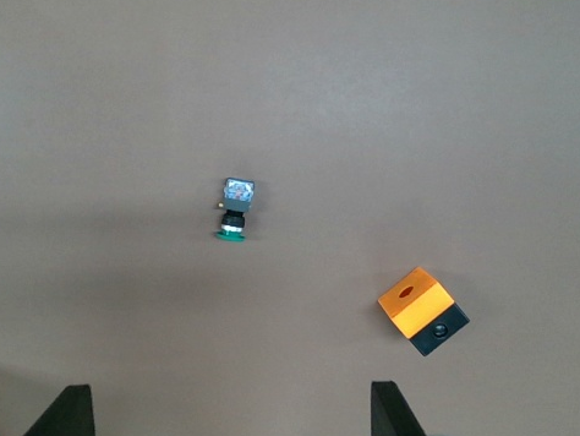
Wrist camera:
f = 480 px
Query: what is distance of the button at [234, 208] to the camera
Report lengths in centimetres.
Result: 59 centimetres
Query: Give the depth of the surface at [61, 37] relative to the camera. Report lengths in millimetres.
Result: 571 millimetres
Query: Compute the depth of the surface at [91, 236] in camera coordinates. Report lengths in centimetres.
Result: 61 centimetres
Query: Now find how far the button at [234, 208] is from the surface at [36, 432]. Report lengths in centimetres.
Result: 48 centimetres
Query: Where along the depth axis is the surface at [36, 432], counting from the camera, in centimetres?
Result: 12 centimetres
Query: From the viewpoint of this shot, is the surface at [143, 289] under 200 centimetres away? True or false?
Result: True
